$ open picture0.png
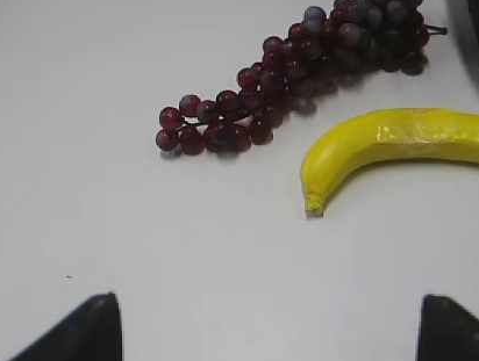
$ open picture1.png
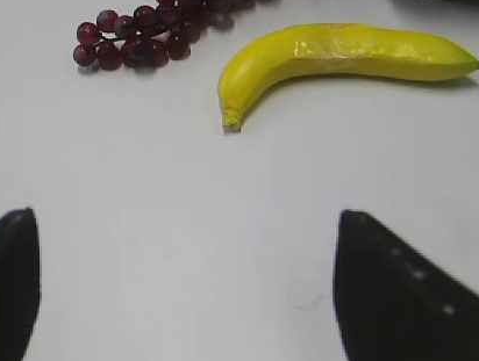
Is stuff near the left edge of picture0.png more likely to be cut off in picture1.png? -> Yes
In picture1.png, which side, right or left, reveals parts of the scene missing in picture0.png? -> Right
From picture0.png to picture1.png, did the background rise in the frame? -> Yes
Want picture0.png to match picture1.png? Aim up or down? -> Down
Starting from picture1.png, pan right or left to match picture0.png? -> Left
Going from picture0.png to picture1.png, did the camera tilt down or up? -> Down
